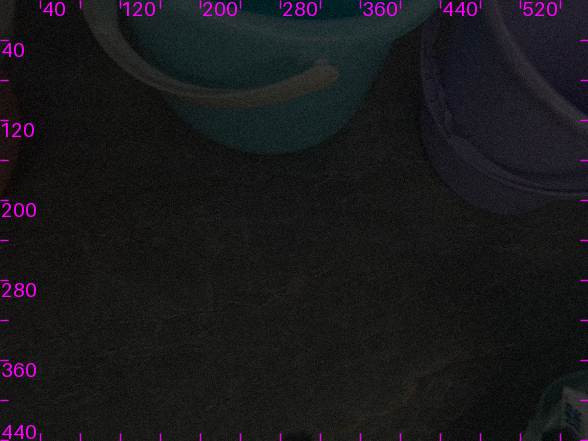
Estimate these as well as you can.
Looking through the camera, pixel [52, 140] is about 38.2cm away.
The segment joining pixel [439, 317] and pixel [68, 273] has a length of 26.3cm.
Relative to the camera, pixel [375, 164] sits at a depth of 40.1cm.
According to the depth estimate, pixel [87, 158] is 38.0cm from the camera.
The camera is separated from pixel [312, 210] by 38.3cm.
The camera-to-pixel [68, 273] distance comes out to 35.6cm.
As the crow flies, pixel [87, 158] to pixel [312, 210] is 16.1cm.
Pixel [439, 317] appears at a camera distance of 36.6cm.
